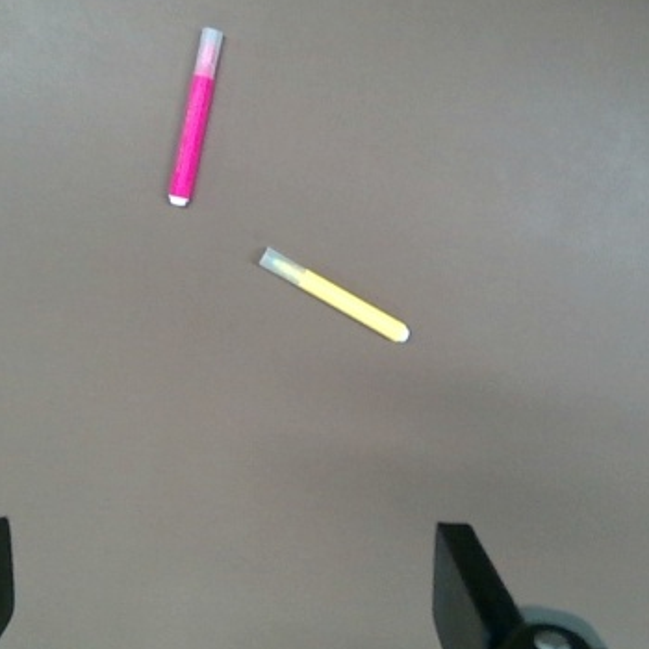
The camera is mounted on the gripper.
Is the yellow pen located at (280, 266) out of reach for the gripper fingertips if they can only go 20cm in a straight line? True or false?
True.
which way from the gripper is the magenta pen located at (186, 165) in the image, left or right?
Left.
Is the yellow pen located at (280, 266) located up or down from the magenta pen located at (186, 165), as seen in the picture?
Down.
